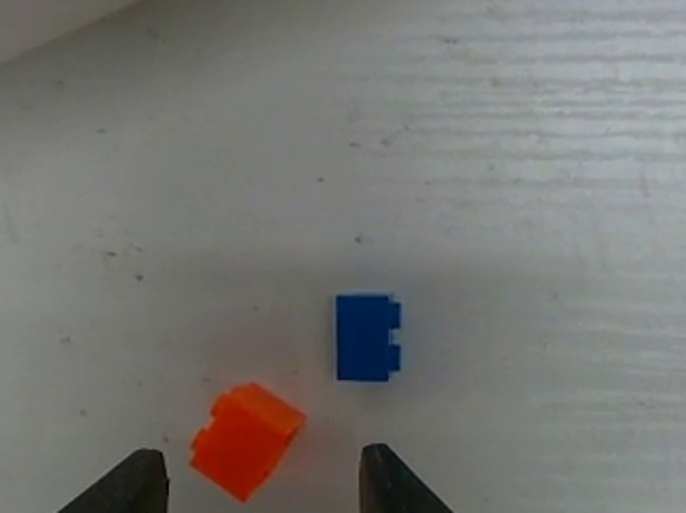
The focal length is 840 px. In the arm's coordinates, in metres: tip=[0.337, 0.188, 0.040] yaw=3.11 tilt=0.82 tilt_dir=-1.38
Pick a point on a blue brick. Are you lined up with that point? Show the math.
Blue brick: pixel (364, 317)
Where the gripper would land if it went straight down: (270, 457)
Offset right in the image ≈ 0.017 m
Offset up in the image ≈ 0.026 m
Image right, in the arm's axes = (cos(yaw), sin(yaw)) = (cos(3.11), sin(3.11)) = (-1.000, 0.032)
Image up, in the arm's axes = (-sin(yaw), cos(yaw)) = (-0.032, -1.000)
Move = offset right · image right + offset up · image up = 0.017 · (-1.000, 0.032) + 0.026 · (-0.032, -1.000) = (-0.018, -0.025) m
Goal = tip + move = (0.337, 0.188) + (-0.018, -0.025) = (0.319, 0.163) m
Distance to move = √((-0.018)² + (-0.025)²) = 0.031 m
Lined up (within 0.02 m)? 0.031 ≥ 0.02, so no
